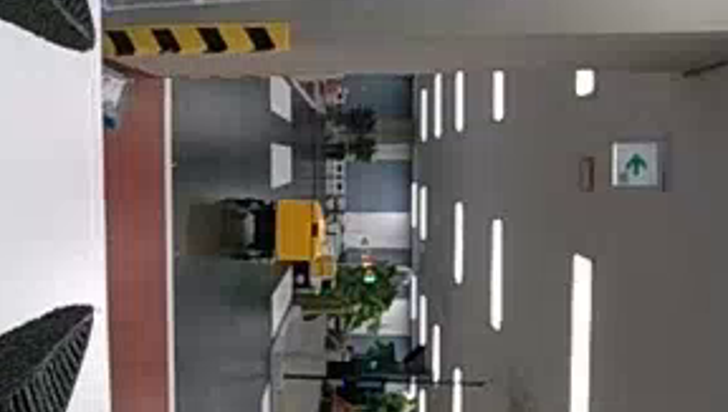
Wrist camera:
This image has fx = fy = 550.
> Between the spot at (115,173) and the spot at (294,294), which is nearer the lens?
It looks like the spot at (115,173) is nearer.
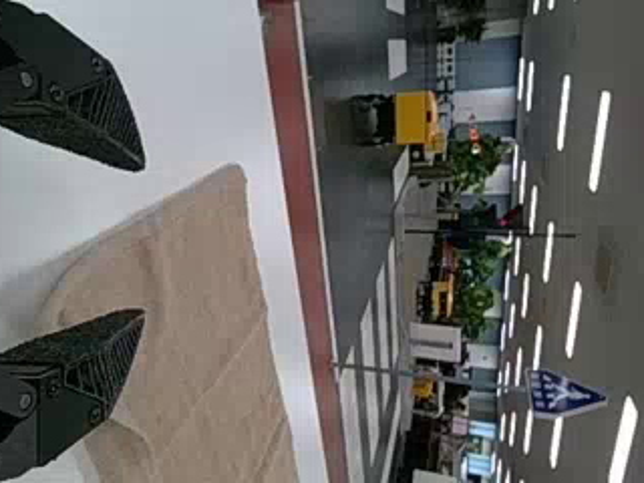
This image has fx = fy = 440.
> Between the spot at (365,393) and the spot at (125,230), which is nearer the lens?
It looks like the spot at (125,230) is nearer.
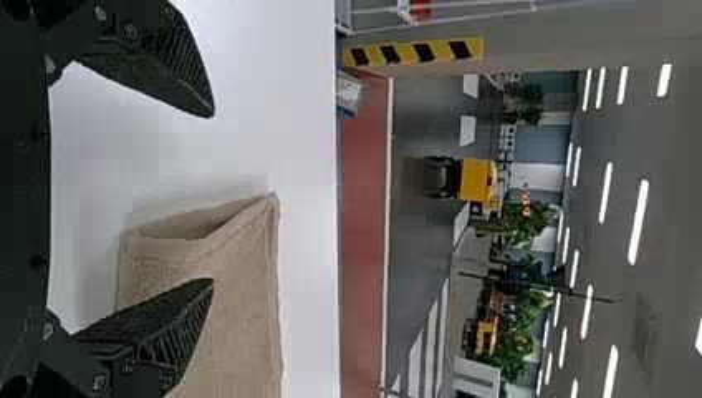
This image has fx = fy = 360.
> Between the spot at (517,19) and the spot at (524,106), which is nearer the lens?
It looks like the spot at (517,19) is nearer.
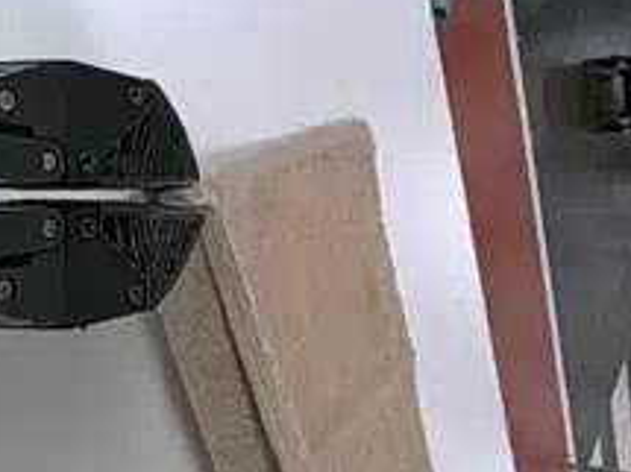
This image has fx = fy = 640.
> Between the spot at (409,145) and the spot at (629,282), which is nearer the lens?
It looks like the spot at (409,145) is nearer.
